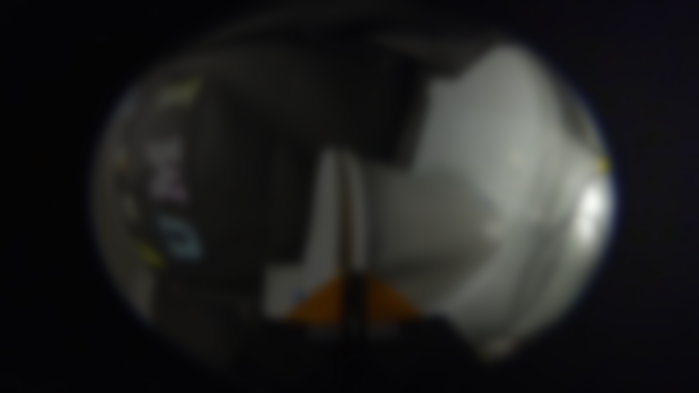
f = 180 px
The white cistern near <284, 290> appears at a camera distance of 19 inches.
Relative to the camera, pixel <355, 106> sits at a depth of 24 inches.
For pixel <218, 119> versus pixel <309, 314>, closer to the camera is pixel <309, 314>.
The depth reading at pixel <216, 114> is 18 inches.
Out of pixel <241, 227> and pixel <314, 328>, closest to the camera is pixel <314, 328>.
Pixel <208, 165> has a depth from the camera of 22 inches.
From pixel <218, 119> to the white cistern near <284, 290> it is 30 inches.
